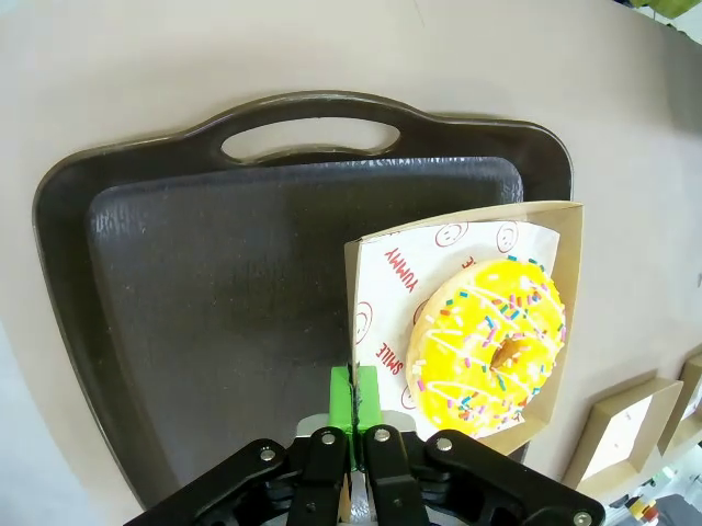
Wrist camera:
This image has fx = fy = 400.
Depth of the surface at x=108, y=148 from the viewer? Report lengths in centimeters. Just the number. 15.2
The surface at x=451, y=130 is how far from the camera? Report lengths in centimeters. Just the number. 18.6
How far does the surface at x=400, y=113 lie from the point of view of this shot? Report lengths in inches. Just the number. 6.6
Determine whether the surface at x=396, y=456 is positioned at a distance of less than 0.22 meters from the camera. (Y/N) Y
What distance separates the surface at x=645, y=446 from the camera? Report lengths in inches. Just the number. 13.7
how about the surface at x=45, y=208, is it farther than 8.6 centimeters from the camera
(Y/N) Y
